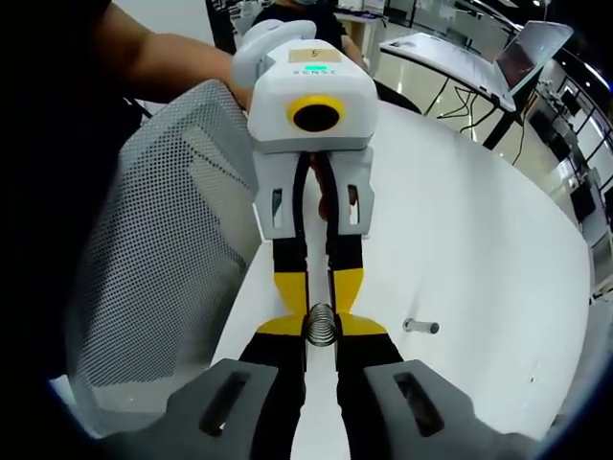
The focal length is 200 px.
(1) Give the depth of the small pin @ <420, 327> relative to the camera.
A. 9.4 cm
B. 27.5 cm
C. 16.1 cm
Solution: C
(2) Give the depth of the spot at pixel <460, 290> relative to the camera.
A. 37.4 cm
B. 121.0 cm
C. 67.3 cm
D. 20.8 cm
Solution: D
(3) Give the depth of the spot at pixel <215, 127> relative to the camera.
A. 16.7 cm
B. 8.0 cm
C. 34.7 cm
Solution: A
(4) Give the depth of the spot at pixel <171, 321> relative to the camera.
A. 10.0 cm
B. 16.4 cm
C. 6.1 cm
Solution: B
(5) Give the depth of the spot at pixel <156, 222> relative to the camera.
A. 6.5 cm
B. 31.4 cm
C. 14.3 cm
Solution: C
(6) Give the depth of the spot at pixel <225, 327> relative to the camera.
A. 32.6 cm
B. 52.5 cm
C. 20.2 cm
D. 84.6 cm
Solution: C
